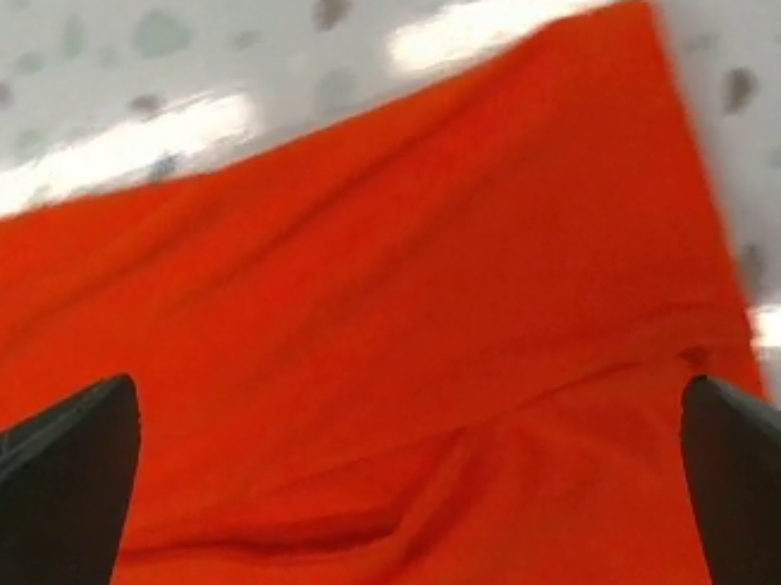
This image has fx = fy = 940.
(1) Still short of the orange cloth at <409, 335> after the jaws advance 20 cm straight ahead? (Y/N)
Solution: N
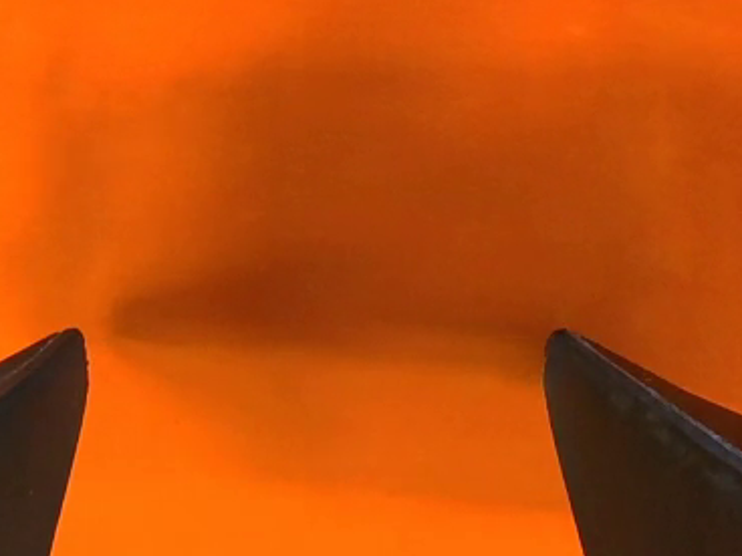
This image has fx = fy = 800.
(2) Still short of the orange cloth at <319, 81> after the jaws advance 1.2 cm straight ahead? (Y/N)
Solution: Y
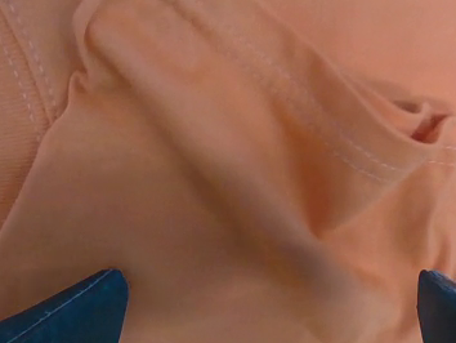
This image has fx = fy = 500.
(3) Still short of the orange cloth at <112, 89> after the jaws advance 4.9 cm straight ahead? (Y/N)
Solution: N
